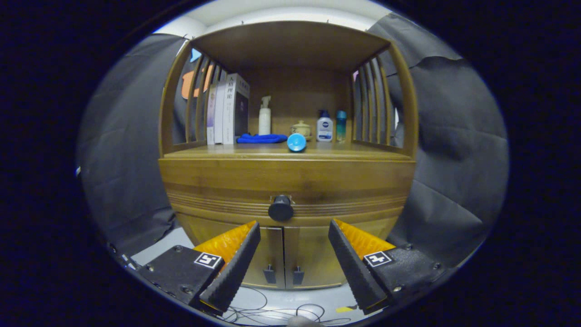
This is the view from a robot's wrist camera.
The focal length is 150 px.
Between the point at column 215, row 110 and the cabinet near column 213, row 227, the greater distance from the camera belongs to the point at column 215, row 110.
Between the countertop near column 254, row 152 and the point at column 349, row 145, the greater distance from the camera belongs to the point at column 349, row 145.
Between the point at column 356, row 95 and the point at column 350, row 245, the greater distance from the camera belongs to the point at column 356, row 95.
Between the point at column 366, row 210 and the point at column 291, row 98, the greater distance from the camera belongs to the point at column 291, row 98.
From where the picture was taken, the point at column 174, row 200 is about 23.0 cm away.
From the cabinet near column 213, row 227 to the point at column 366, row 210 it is 31.2 cm.
